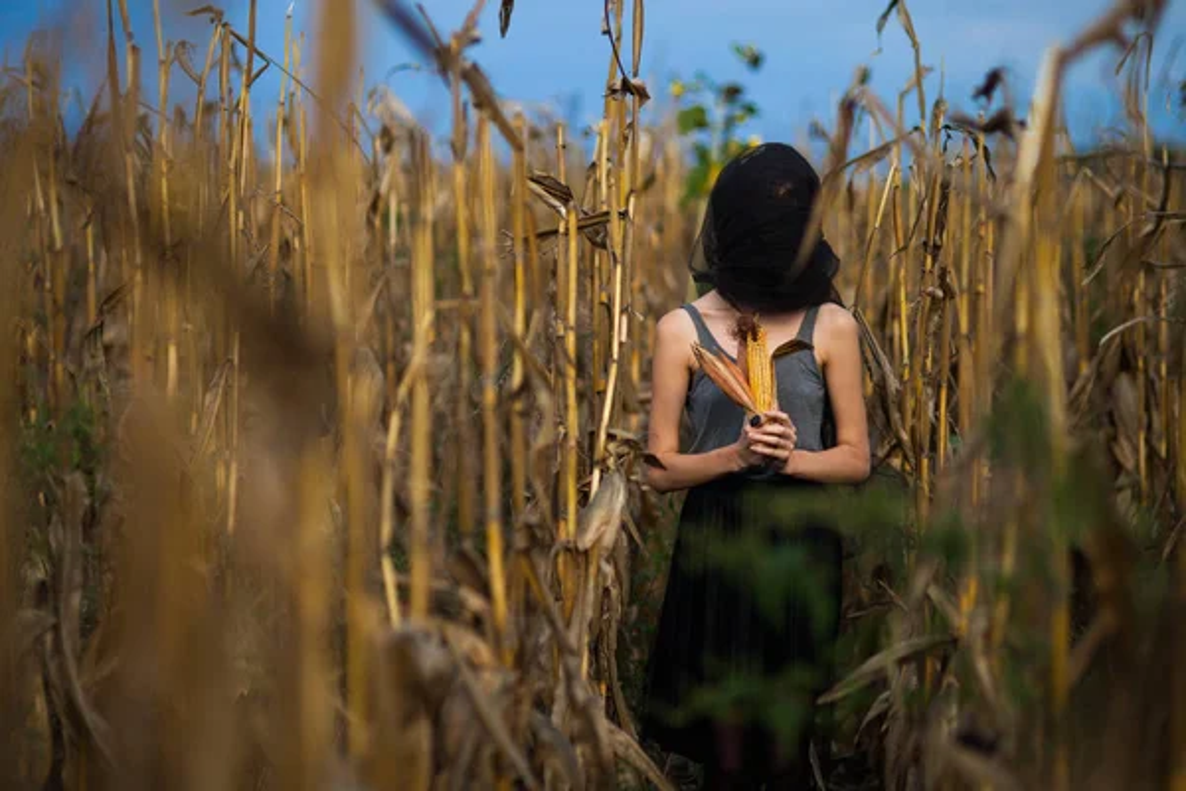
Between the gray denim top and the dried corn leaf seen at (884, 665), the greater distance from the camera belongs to the gray denim top.
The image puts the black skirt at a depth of 3.4 meters.
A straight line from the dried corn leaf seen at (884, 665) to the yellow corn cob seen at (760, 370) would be 0.7 meters long.
